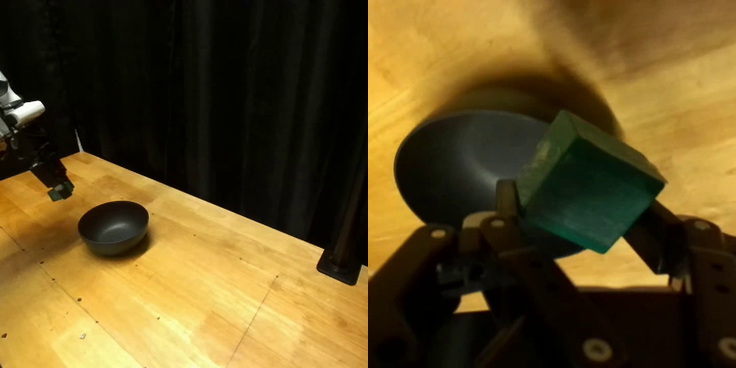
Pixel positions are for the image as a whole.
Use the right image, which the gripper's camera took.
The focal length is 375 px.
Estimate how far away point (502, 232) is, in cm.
11.9
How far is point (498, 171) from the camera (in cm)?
35.4
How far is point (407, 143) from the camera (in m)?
0.287
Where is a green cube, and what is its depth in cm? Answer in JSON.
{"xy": [591, 189], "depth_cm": 14.0}
